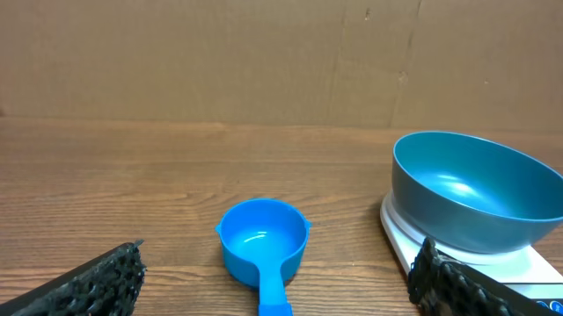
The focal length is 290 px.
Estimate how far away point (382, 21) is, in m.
0.540
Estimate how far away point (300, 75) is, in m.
0.575
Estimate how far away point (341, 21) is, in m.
0.534
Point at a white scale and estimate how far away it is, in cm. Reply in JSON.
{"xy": [519, 269], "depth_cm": 28.5}
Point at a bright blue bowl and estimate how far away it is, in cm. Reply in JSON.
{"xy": [262, 227], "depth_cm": 32.2}
